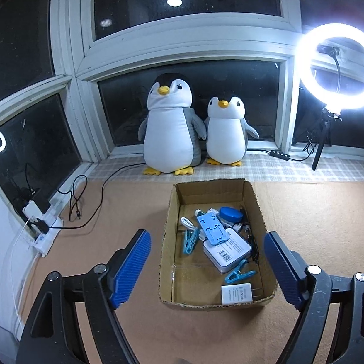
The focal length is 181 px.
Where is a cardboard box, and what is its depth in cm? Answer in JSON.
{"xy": [171, 217], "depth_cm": 34.7}
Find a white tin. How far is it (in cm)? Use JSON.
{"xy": [229, 251], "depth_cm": 29.4}
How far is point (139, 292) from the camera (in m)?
0.265
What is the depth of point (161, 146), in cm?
48.9
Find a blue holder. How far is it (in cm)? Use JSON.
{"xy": [211, 228], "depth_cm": 33.5}
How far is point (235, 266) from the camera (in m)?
0.289
